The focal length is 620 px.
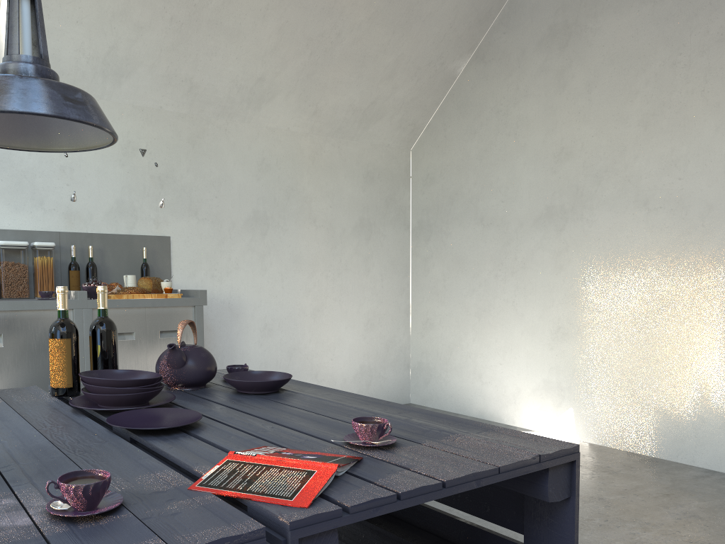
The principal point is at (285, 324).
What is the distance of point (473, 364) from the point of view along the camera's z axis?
5240 millimetres

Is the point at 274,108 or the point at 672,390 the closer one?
the point at 672,390

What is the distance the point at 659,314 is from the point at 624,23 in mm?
1926

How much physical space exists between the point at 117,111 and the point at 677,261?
3.74 metres

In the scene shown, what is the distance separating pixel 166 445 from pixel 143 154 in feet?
11.0

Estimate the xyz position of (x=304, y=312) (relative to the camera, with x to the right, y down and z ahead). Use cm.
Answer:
(15, -10, 513)

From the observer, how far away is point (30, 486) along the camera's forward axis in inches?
42.6

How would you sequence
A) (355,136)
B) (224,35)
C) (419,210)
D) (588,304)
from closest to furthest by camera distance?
1. (224,35)
2. (588,304)
3. (355,136)
4. (419,210)

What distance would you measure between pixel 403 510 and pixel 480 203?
12.6ft

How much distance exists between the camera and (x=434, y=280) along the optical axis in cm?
556

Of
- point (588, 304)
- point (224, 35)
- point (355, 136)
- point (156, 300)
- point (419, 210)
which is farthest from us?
point (419, 210)

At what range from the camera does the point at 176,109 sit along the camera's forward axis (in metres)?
4.40

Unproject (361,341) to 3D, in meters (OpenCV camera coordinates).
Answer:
(0.67, 0.14, 5.50)

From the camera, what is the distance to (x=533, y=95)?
4649 mm

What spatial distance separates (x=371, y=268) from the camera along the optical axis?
5519 mm

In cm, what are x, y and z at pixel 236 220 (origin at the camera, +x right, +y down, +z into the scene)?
(-37, -80, 473)

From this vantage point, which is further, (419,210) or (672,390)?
(419,210)

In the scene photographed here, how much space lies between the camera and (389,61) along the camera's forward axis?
481 cm

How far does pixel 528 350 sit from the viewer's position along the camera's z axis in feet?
15.7

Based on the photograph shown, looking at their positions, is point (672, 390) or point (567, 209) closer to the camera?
point (672, 390)

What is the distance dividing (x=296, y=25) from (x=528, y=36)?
1805mm

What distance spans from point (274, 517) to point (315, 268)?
4289 mm

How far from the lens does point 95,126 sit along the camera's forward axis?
4.81ft
